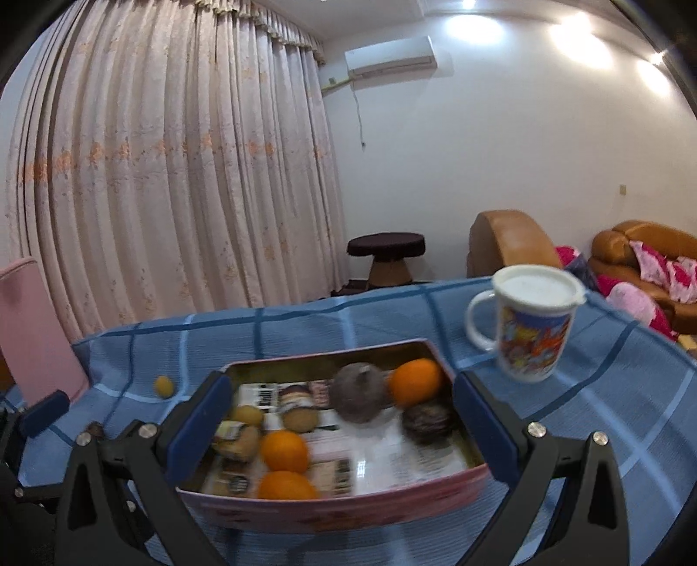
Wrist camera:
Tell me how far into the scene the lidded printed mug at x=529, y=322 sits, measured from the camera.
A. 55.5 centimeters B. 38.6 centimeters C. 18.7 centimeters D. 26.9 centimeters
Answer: C
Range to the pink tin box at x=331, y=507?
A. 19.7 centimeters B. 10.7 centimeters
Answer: B
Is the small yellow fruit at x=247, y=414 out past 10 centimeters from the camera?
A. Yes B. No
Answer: A
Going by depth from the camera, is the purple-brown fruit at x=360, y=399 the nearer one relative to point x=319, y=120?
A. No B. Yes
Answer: B
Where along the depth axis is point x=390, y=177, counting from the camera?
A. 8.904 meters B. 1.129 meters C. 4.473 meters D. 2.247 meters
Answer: D
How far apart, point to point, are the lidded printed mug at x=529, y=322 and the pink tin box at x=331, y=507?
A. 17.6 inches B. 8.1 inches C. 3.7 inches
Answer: B
